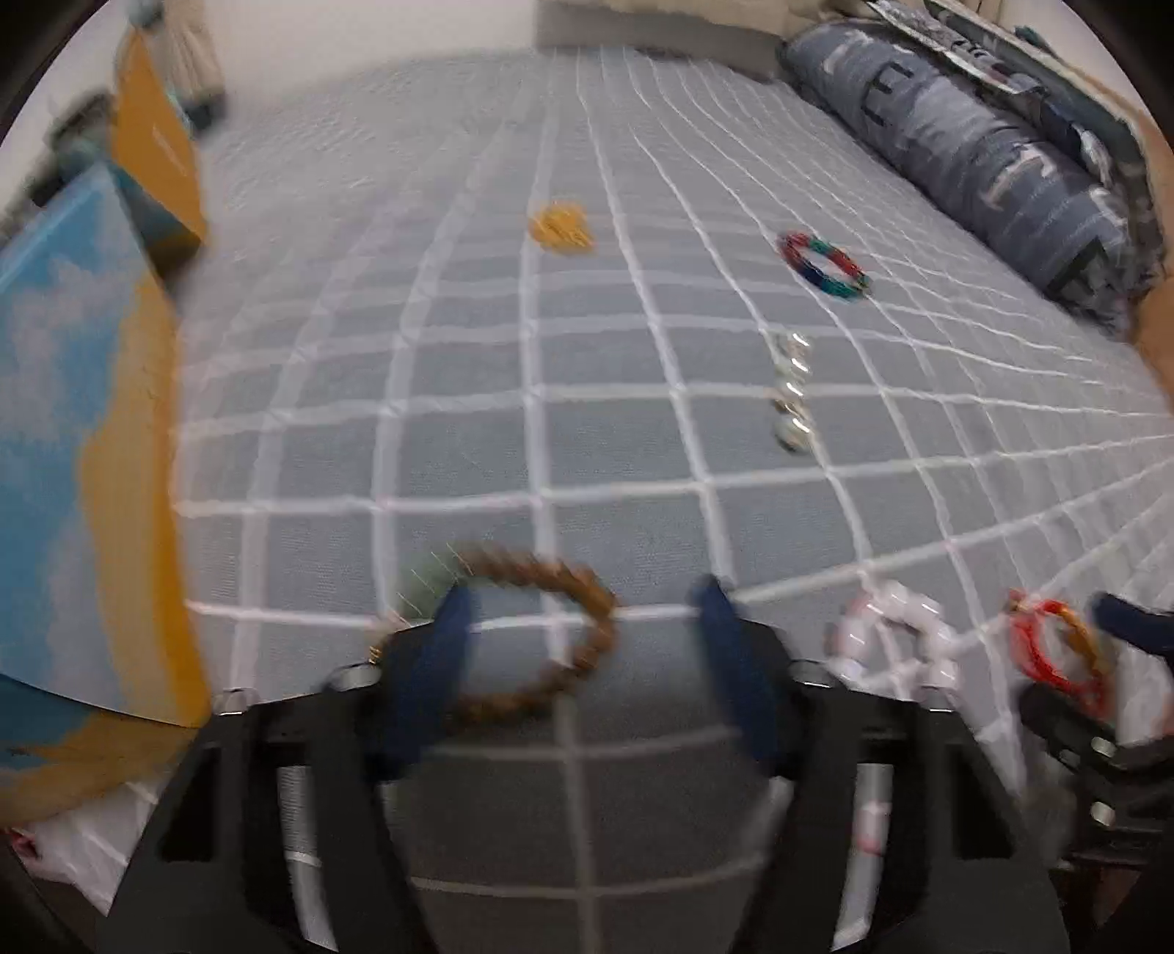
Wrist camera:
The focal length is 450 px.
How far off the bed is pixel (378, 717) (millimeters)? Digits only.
33
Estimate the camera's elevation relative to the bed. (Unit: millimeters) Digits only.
114
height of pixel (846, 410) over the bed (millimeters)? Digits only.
0
